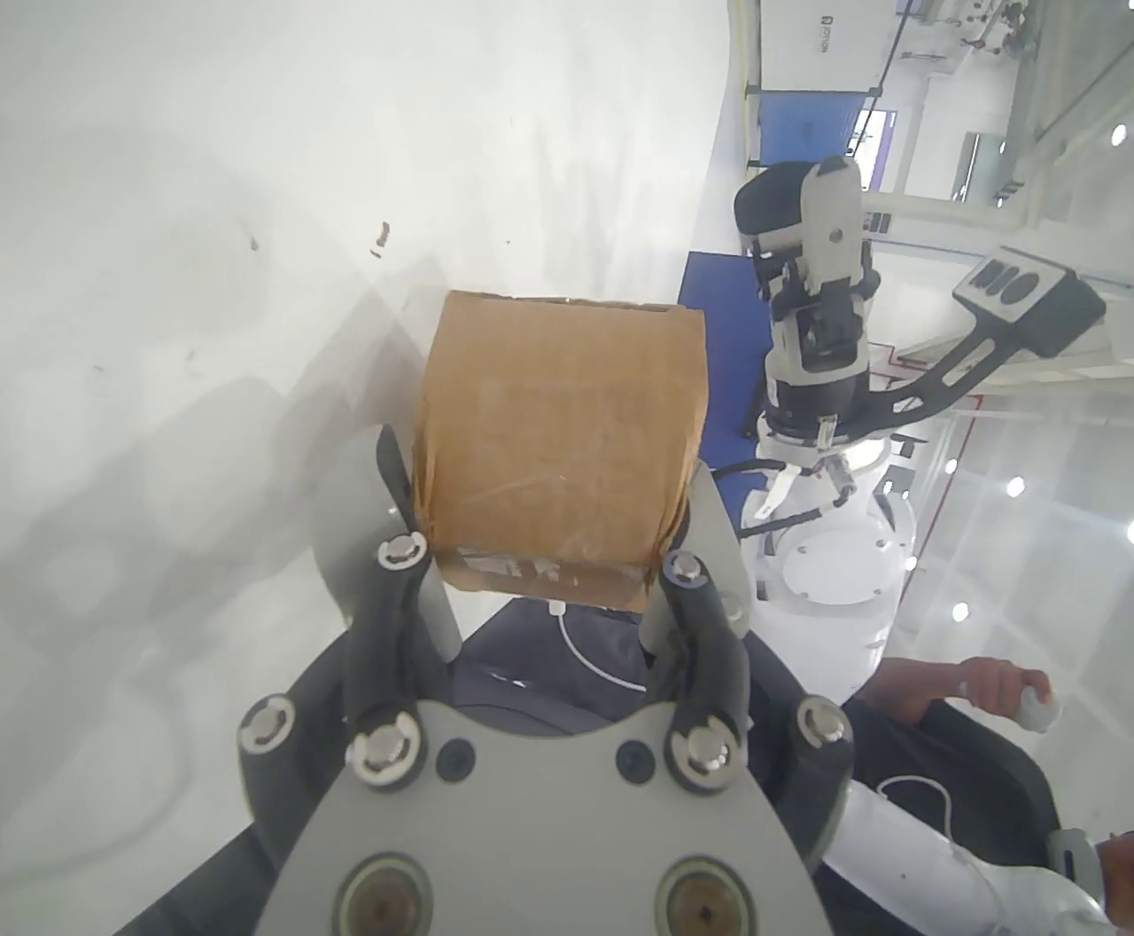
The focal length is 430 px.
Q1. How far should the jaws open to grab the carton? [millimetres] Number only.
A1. 74

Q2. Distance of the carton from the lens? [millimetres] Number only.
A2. 110

